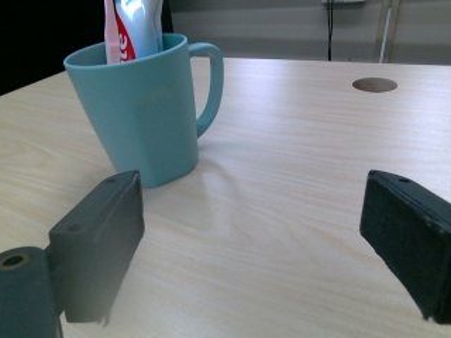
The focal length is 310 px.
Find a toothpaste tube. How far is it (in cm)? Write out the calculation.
Pixel: (133, 16)
Edges: (106, 31), (161, 31)
Apparent size = 161 - 106 = 55 px
Physical size ~ 4.0 cm
Depth = focal length * physical size / apparent size = 310 * 4.0 / 55 = 22.5 cm
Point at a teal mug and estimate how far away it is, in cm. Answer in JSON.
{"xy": [134, 93], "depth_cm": 19.4}
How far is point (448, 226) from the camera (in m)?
0.066
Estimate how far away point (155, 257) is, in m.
0.187
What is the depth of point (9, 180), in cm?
28.0
